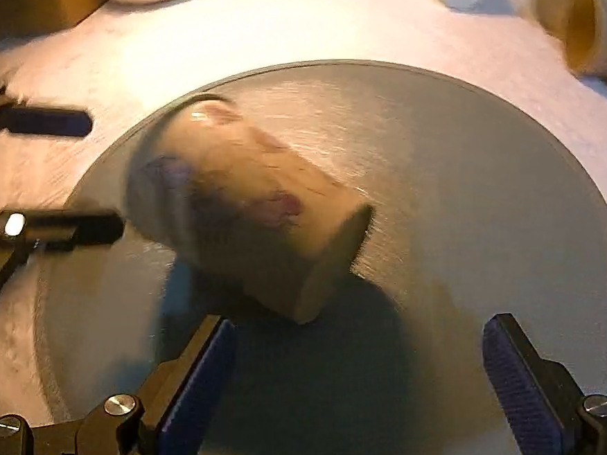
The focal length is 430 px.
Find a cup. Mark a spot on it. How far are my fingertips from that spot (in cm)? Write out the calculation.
Where the fingertips would meet: pixel (361, 324), depth: about 12.9 cm
Cup: pixel (255, 217), depth: about 13.9 cm
Forward = object depth - fingertip depth = 13.9 - 12.9 = 1.0 cm
Right of the fingertips: about -3.5 cm
Down from the fingertips: about -3.3 cm
Straight-line distance = sqrt(forward^2 + right^2 + down^2) = sqrt(1.0^2 + (-3.5)^2 + (-3.3)^2) = 4.9 cm
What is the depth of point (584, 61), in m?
0.286
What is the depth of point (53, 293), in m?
0.187
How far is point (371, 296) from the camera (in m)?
0.186
